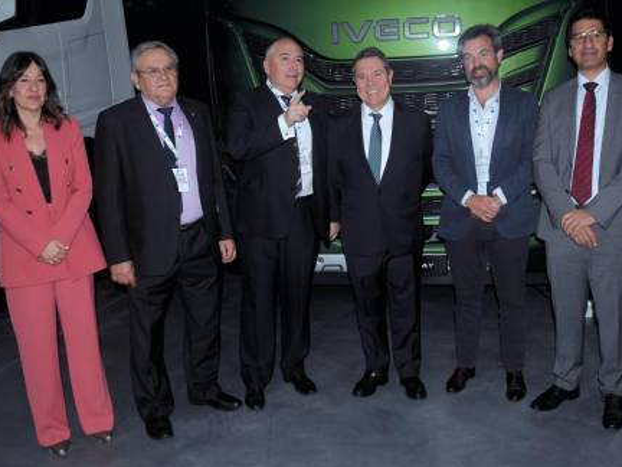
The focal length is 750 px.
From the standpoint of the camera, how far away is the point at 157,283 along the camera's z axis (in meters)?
3.28

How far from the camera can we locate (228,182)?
4.31m

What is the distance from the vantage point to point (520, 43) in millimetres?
4095

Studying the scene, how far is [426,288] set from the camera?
214 inches

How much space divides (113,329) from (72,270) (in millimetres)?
1740

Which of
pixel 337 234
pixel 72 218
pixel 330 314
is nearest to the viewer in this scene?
pixel 72 218

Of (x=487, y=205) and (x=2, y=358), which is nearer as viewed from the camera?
(x=487, y=205)

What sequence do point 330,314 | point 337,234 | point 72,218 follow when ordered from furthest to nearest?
point 330,314
point 337,234
point 72,218

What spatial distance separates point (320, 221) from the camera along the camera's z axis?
3.55 metres

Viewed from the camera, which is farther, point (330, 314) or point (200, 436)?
point (330, 314)

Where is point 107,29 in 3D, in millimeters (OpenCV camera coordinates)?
(-1377, -1378, 5068)

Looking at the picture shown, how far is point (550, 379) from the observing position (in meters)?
3.79

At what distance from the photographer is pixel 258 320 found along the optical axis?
11.8 ft

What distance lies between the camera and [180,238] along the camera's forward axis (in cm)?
329

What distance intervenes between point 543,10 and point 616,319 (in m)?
1.78

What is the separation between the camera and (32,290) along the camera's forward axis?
3.10 m

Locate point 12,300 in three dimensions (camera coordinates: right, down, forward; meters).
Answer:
(-1.23, 0.28, 3.12)

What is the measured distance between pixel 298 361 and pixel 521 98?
166cm

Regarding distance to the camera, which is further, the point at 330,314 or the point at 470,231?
the point at 330,314

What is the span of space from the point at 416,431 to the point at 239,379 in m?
1.11

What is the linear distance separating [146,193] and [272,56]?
83cm

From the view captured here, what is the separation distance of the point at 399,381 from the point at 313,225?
3.09 ft

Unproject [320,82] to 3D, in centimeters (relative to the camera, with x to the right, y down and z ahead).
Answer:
(5, -86, 425)
